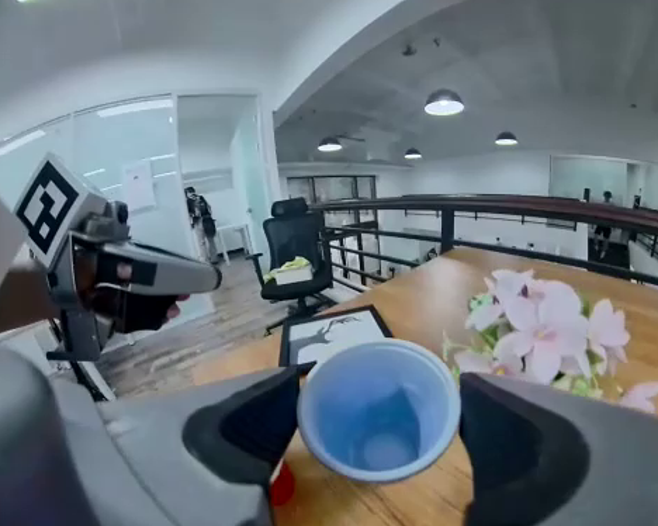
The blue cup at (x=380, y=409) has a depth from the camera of 0.10m.
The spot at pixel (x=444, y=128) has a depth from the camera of 5.15m.
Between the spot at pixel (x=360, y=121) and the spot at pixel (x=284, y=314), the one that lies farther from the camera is the spot at pixel (x=360, y=121).
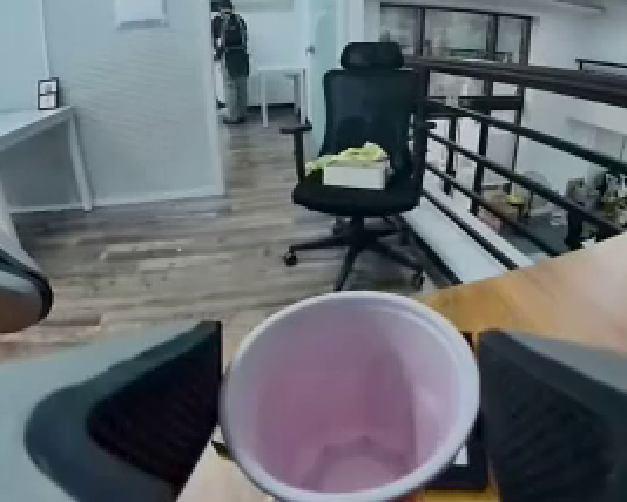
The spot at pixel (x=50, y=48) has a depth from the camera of 1.83m.
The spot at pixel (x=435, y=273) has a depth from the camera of 1.69m.
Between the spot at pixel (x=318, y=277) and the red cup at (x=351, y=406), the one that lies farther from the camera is the spot at pixel (x=318, y=277).
